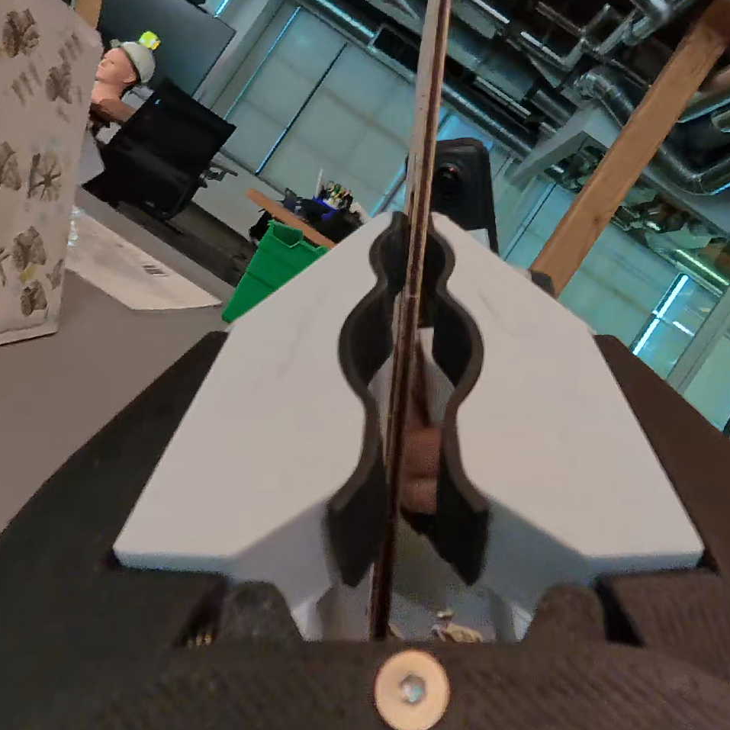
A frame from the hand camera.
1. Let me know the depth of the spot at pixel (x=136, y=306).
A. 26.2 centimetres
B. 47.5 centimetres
B
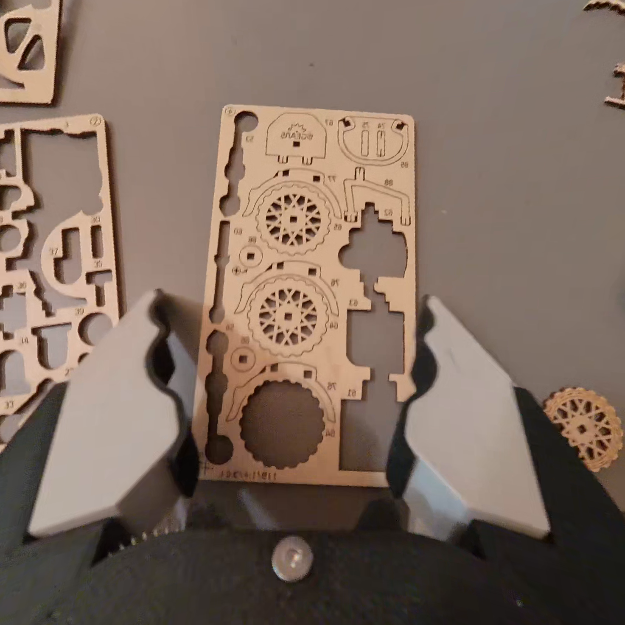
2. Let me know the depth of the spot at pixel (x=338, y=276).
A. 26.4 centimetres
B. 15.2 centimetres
B
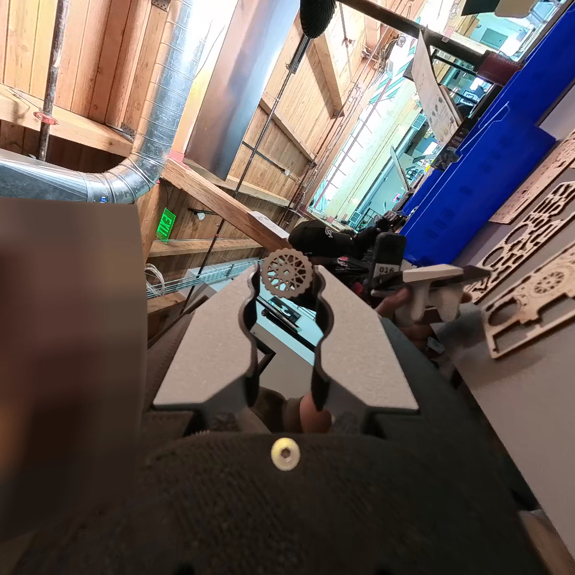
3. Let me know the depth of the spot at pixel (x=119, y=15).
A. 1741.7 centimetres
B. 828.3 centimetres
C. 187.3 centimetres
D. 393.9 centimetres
C
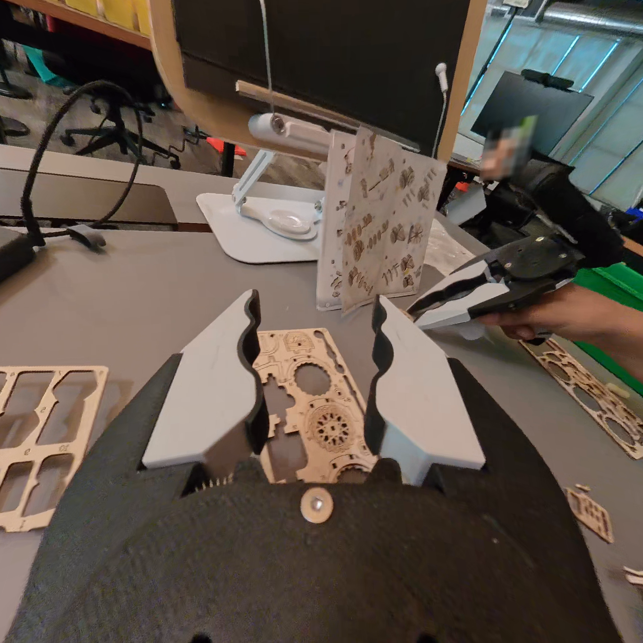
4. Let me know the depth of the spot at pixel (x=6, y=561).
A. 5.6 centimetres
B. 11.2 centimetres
B
